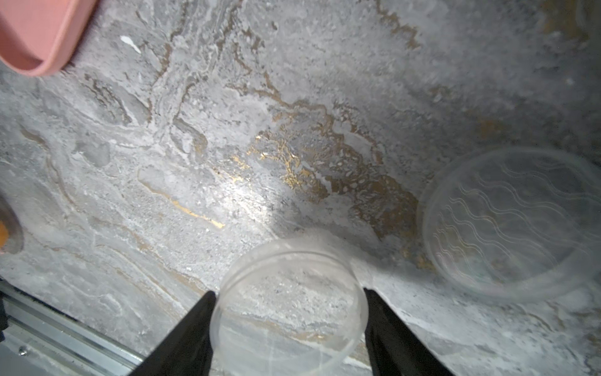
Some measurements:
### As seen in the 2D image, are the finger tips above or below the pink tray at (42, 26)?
below

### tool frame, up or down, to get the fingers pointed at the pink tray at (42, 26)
up

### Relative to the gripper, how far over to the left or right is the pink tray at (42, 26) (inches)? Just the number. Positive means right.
-6.2

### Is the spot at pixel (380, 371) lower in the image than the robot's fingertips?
yes

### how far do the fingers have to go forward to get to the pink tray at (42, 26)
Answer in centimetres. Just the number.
9.5

